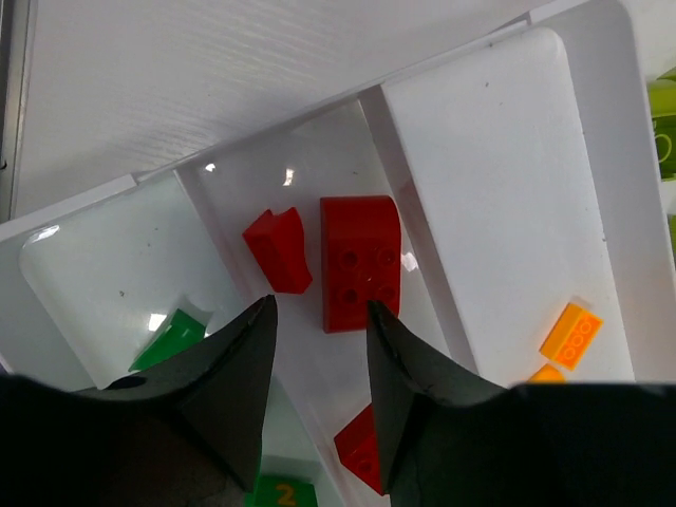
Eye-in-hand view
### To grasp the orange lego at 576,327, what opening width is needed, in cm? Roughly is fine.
2 cm.

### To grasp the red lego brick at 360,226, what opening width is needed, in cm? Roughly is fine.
3 cm.

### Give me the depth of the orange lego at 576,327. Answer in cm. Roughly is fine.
22 cm.

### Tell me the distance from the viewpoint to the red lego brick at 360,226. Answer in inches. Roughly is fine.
7 in.

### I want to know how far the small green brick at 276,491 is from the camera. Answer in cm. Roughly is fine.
20 cm.

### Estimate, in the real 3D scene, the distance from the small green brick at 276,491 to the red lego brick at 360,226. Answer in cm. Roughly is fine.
14 cm.

